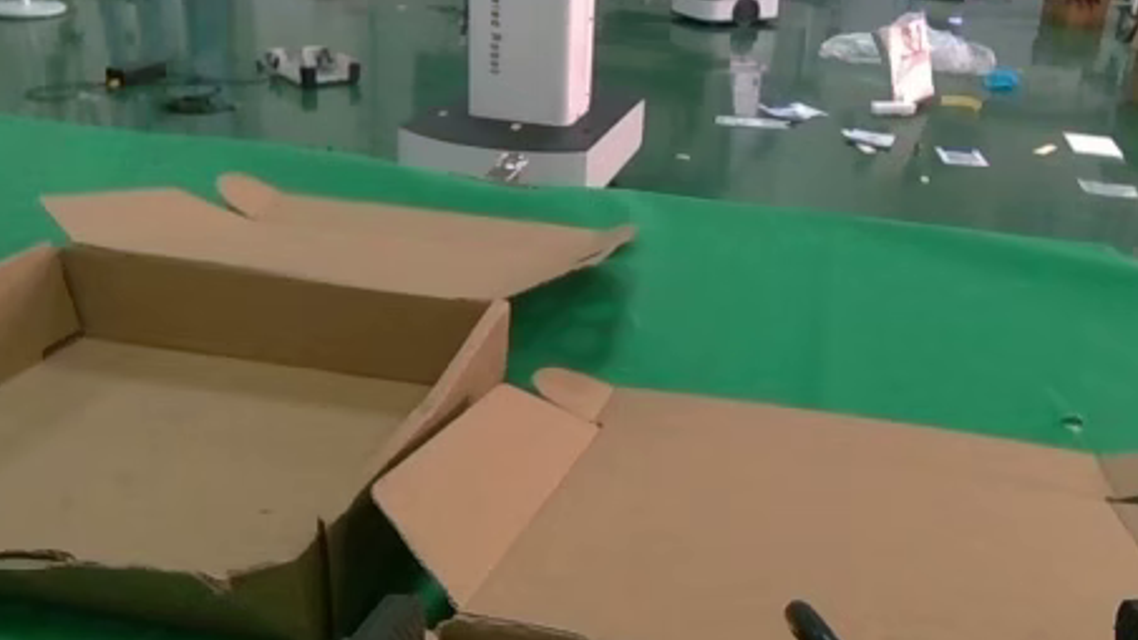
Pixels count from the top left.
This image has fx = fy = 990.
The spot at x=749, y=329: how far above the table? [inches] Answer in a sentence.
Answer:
It's 0.0 inches up.
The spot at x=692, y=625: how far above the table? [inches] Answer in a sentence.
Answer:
It's 1.9 inches up.
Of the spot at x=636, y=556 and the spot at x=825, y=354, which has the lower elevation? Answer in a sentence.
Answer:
The spot at x=825, y=354 is lower.
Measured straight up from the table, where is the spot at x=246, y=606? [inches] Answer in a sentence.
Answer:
Its height is 1.1 inches.
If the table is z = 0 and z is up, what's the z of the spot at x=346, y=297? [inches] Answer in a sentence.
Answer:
It's 1.6 inches up.
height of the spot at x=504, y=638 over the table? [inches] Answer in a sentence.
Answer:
It's 2.0 inches up.
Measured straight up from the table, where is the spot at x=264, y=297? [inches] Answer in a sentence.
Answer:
Its height is 1.4 inches.
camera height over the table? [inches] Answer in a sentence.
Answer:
It's 10.7 inches up.
